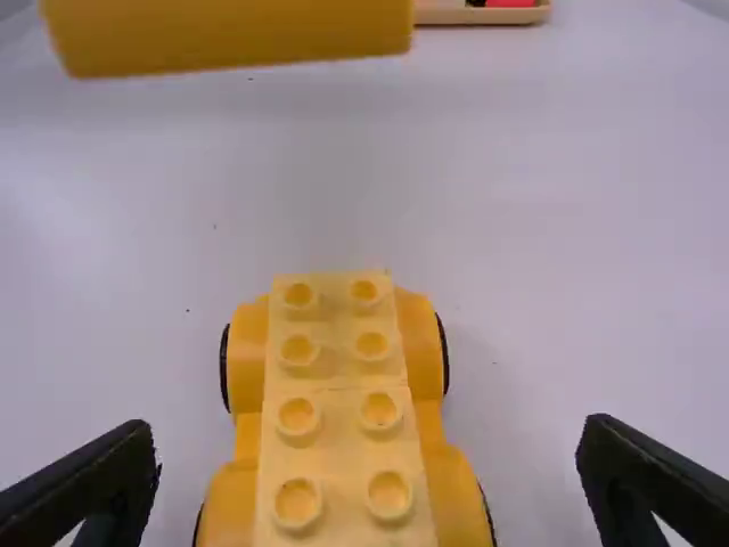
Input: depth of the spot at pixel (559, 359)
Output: roughly 15.1 cm
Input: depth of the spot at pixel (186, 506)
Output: roughly 11.7 cm
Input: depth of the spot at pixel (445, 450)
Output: roughly 9.8 cm
